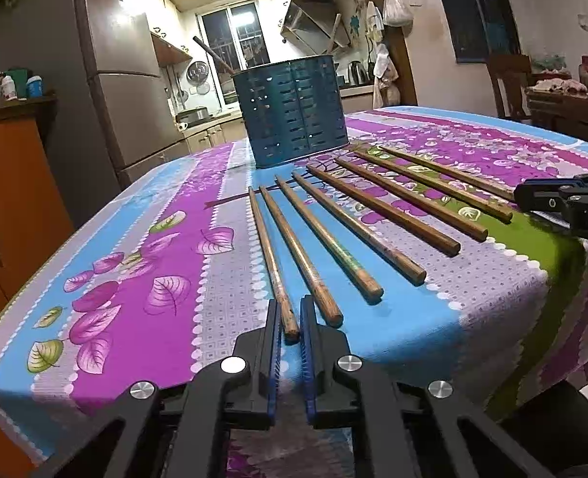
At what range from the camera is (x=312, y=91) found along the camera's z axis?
37.5 centimetres

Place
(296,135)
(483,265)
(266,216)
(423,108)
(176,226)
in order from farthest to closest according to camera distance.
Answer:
(423,108), (296,135), (176,226), (266,216), (483,265)

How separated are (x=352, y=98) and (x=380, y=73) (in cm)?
26.8

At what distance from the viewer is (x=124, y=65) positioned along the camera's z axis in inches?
33.98

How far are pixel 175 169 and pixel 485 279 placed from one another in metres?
0.654

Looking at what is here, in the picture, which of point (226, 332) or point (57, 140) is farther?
point (57, 140)

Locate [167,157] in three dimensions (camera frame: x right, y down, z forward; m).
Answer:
(-0.552, -0.356, 1.185)

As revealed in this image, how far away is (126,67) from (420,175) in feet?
3.783

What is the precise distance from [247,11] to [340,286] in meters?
4.099

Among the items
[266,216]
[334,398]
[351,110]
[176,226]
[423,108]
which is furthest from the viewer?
[351,110]

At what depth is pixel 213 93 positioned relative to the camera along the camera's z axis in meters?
3.282

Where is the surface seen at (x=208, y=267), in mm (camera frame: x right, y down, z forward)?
(-59, 20, 199)

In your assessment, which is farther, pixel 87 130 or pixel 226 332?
pixel 87 130

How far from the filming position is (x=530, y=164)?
226 mm

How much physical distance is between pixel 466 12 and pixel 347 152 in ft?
6.520

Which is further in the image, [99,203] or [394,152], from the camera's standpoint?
[99,203]

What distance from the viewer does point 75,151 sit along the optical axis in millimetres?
811

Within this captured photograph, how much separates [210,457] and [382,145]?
1.329 ft

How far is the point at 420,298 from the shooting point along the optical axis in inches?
5.00

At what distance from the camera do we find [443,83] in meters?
1.449

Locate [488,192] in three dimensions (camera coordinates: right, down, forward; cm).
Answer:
(15.9, -3.7, 20.3)

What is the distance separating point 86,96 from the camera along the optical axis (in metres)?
0.737

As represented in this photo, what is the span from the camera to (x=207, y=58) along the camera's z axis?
308.7cm
